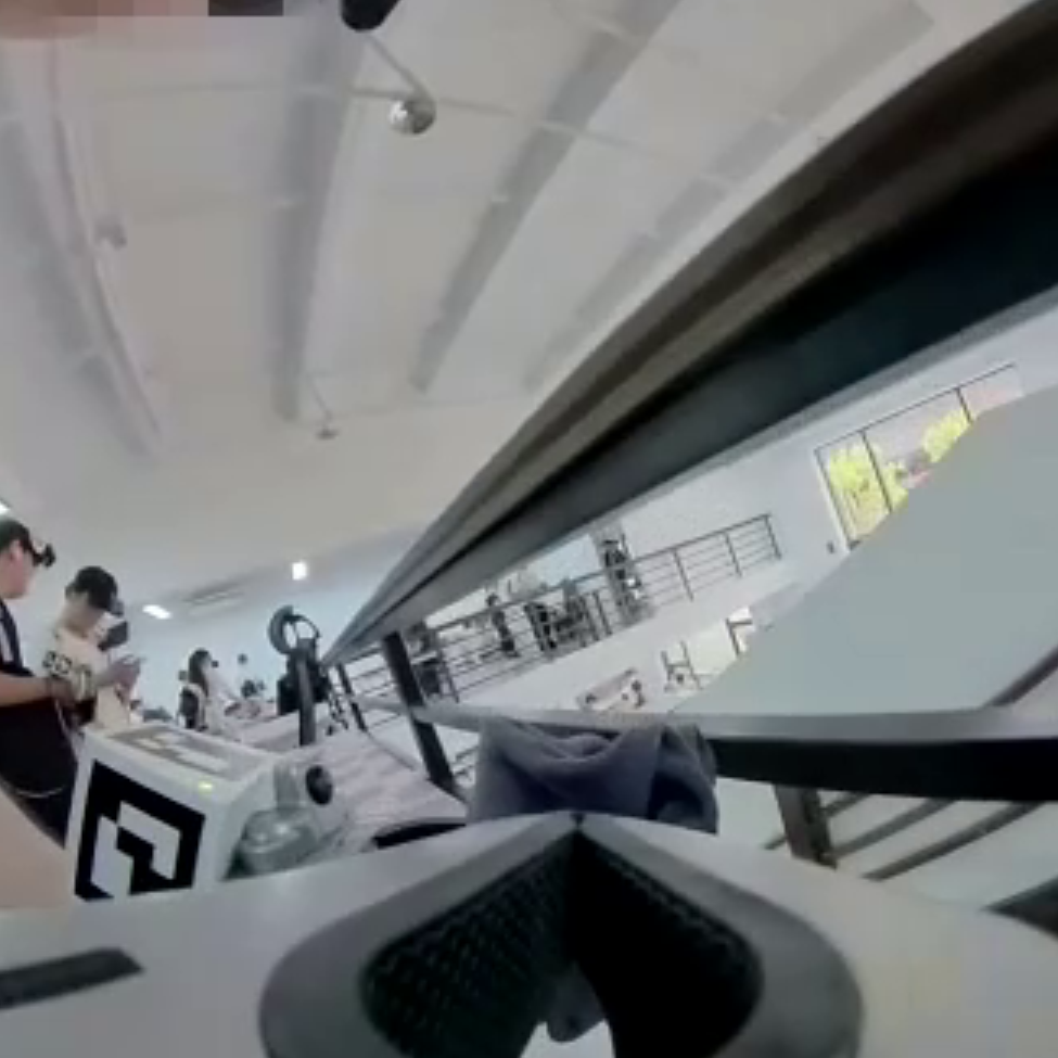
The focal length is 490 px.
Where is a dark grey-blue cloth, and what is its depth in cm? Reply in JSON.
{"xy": [655, 776], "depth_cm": 16.7}
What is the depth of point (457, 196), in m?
2.96
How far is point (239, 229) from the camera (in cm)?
239.3
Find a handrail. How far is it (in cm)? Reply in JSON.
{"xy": [916, 229], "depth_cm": 11.6}
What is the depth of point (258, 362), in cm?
375.8
